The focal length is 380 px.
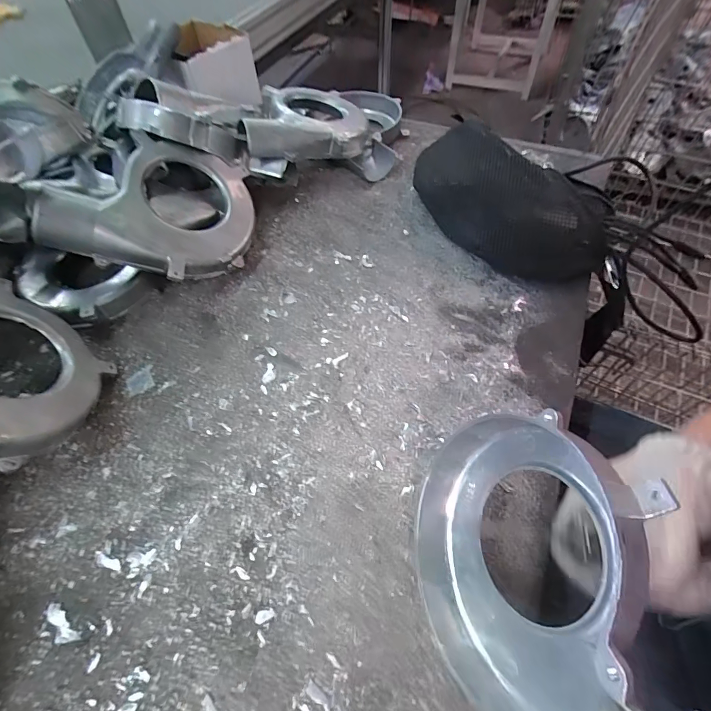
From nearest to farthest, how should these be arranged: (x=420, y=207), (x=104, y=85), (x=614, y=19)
(x=420, y=207) < (x=104, y=85) < (x=614, y=19)

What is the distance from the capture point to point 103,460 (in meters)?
0.325

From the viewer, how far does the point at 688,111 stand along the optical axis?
4.094 feet

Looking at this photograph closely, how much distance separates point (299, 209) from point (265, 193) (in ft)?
0.212

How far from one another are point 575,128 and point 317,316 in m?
1.618

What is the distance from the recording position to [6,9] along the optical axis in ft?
3.168

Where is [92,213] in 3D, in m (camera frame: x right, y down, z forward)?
(-0.246, -0.133, 0.355)

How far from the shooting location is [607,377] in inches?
31.27

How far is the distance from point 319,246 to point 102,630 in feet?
1.336

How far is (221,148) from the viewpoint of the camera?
44.0 cm

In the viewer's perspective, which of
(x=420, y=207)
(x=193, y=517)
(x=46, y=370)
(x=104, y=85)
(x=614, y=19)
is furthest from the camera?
(x=614, y=19)

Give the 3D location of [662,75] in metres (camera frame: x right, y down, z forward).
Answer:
(0.959, -0.873, 1.188)

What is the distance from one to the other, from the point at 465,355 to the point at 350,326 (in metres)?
0.121

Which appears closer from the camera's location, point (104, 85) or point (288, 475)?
point (288, 475)

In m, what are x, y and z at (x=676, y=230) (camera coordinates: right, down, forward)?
(1.110, -0.431, 1.315)

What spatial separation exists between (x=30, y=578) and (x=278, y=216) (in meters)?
0.435

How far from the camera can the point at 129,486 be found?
313mm

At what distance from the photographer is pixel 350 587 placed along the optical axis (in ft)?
0.888

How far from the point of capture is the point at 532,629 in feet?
0.686

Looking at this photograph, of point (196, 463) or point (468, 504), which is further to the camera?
point (196, 463)

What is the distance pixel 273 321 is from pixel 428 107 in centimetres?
225.6

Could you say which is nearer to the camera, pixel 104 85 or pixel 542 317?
pixel 542 317

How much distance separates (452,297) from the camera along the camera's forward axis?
42.0cm
